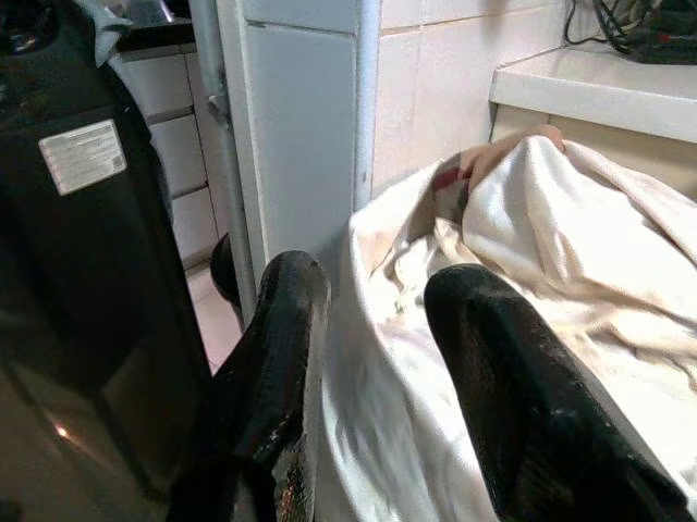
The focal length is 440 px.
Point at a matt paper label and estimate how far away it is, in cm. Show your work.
Position in the image: (82, 157)
Edges: (48, 168), (121, 144)
Apparent size = sqrt((121 - 48)^2 + (168 - 144)^2) = 77 px
True size ≈ 6.4 cm
Depth = focal length * true size / apparent size = 440 * 6.4 / 77 = 36.6 cm
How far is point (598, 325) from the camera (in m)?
0.249
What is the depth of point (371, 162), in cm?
35.1
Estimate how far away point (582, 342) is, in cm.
25.1
